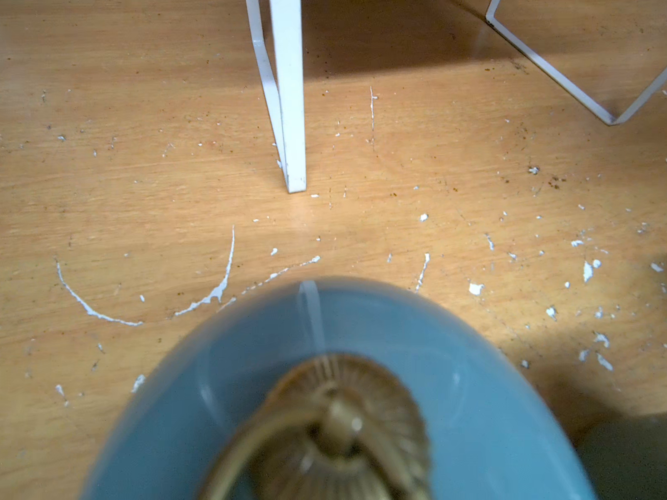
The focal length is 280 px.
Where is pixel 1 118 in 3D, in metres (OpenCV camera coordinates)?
(-0.254, -0.094, 0.211)

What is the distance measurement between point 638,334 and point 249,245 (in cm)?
22.0

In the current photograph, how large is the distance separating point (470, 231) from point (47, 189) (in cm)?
27.5

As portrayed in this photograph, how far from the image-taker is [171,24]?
0.986 feet

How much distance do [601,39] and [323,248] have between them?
421 mm

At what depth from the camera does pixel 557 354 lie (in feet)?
0.478

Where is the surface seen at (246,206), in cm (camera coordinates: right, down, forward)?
(-5.6, -2.6, 18.2)

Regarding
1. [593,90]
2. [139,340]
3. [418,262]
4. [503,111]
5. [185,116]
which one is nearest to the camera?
[139,340]

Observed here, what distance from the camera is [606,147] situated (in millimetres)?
234

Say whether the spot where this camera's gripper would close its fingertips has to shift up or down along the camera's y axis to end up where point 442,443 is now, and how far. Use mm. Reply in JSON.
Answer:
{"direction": "up", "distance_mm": 23}

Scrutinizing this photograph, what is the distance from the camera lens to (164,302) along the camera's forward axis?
147 millimetres

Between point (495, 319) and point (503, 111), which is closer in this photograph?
point (495, 319)

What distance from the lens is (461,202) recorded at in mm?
194

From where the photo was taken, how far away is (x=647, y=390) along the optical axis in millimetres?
140

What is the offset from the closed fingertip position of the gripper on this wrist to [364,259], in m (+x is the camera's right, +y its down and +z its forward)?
(0.020, -0.046, 0.073)

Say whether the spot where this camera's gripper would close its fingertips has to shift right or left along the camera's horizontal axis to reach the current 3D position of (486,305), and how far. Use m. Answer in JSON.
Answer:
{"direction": "right", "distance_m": 0.087}

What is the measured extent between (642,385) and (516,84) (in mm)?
251

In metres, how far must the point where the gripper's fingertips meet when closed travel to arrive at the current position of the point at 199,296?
0.094

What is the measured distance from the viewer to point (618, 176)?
8.53 inches

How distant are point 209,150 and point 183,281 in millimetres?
100

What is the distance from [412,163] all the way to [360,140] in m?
0.043

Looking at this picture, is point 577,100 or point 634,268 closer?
point 634,268

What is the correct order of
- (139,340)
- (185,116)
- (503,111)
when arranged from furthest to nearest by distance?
(503,111), (185,116), (139,340)

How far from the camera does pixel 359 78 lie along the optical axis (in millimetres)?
264

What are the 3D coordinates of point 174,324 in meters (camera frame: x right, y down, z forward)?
(-0.082, 0.036, 0.142)

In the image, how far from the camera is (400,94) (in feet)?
0.837

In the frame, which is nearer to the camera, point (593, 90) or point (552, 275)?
point (552, 275)
